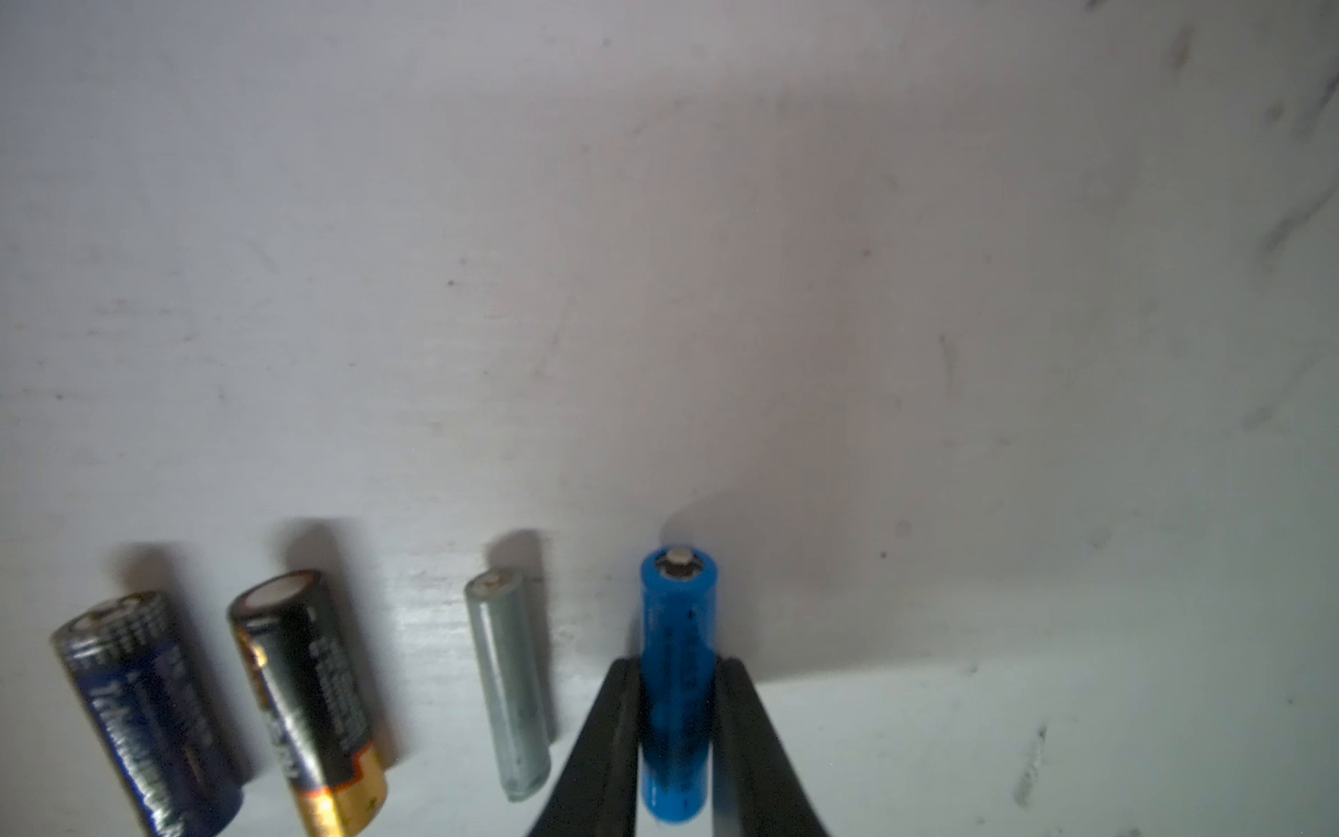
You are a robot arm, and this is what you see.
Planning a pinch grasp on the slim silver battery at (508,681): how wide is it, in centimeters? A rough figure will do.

That'd be about 1 centimeter.

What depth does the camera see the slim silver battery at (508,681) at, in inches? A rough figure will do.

3 inches from the camera.

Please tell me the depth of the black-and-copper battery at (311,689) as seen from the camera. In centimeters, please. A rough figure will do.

8 centimeters.

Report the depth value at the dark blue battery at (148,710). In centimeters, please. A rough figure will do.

Around 9 centimeters.

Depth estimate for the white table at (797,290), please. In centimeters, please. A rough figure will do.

I'd say 8 centimeters.

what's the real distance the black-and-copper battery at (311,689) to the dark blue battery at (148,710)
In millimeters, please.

Close to 31 millimeters.

